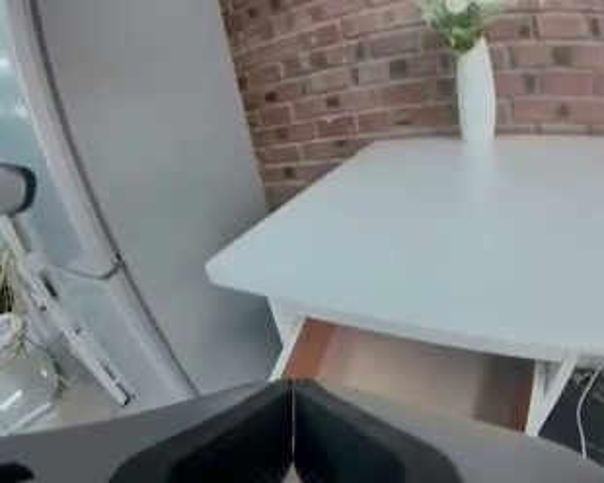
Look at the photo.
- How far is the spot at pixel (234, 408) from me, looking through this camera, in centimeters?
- 8.4 centimeters
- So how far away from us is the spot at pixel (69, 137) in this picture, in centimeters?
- 40.0 centimeters
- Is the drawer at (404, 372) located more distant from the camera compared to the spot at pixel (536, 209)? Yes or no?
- yes
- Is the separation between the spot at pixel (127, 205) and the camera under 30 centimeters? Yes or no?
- no
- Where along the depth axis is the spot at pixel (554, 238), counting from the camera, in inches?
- 8.5 inches
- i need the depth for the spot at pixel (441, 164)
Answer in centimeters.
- 45.2 centimeters
